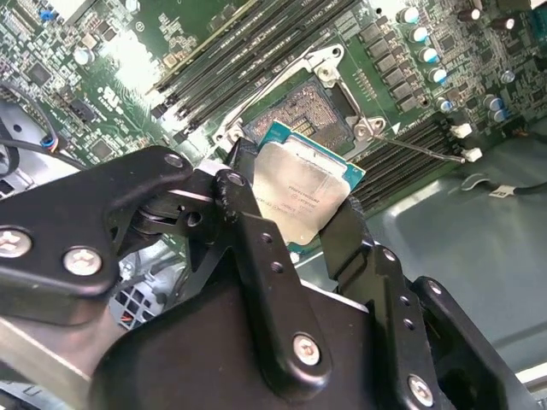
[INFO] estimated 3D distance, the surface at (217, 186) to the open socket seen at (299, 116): 13 centimeters
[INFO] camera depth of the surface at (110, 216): 8 centimeters
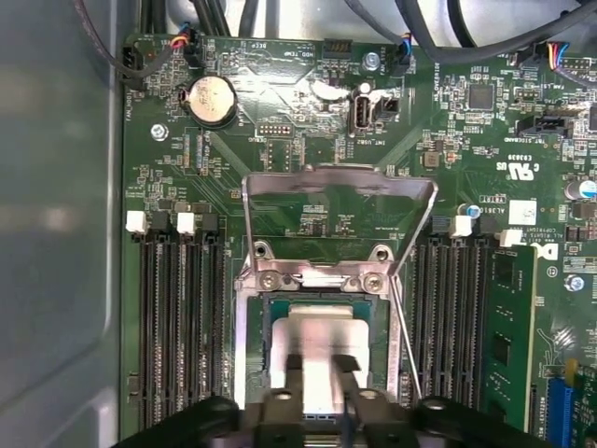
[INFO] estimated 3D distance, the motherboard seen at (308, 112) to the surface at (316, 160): 2 centimeters
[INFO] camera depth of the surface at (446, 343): 17 centimeters
